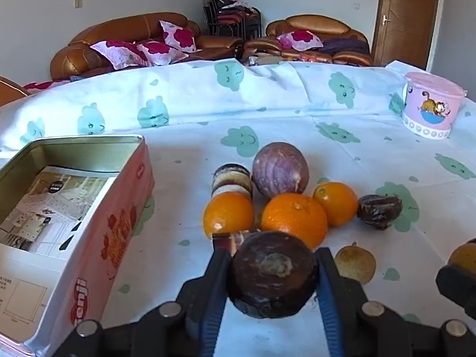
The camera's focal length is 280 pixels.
[request] is the open pink tin at (43, 238) left or right of the pink cartoon tub at (430, 104) in this picture?
[reply] Left
[request] which way does the pink cartoon tub at (430, 104) need to move to get to the large purple fruit at (280, 169)? left or right?
[reply] Left
[request] Is the dark purple-brown fruit at (273, 280) closer to the camera than the open pink tin at (43, 238)? Answer closer if so, farther if not.
[reply] Closer
[request] Toward the dark purple-brown fruit at (273, 280): does the pink cartoon tub at (430, 104) go closer to the camera or farther from the camera?
[reply] Closer
[request] In terms of the image's left and right, which way does the large purple fruit at (280, 169) go to reach the dark wrinkled fruit at (380, 210)?
[reply] Right
